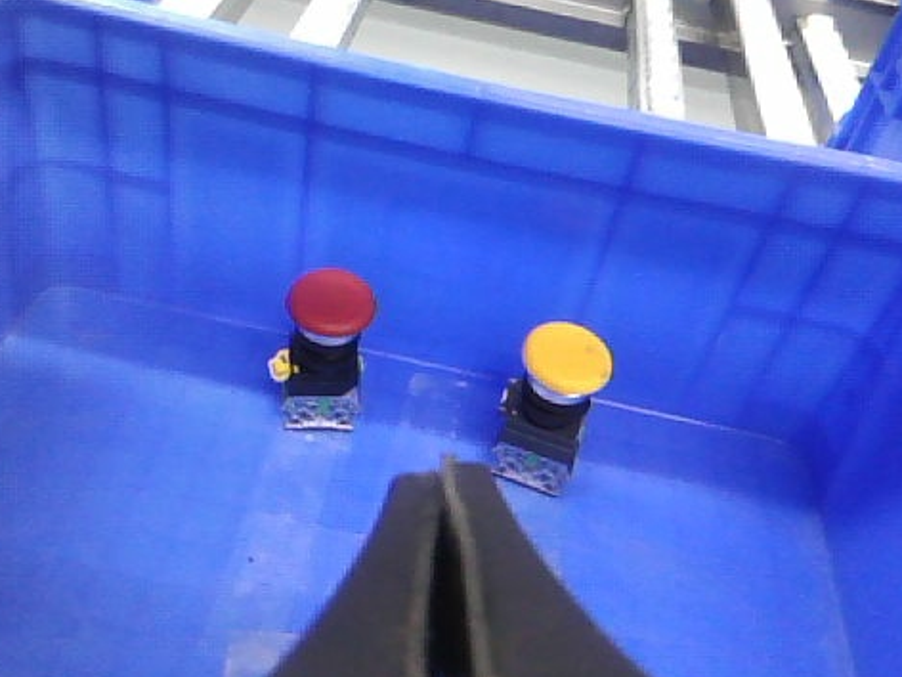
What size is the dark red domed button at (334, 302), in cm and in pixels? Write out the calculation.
Actual size: about 3.7 cm
Opposite edges: (287, 302), (375, 302)
Apparent size = 375 - 287 = 88 px
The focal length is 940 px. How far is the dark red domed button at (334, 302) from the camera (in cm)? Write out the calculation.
Distance from the camera = focal length * actual size / apparent size = 940 * 3.7 / 88 = 39.5 cm
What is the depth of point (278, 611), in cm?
37.3
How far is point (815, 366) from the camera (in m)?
0.446
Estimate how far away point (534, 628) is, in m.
0.078
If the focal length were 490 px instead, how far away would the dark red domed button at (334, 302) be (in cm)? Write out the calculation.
Distance from the camera = focal length * actual size / apparent size = 490 * 3.7 / 88 = 20.6 cm
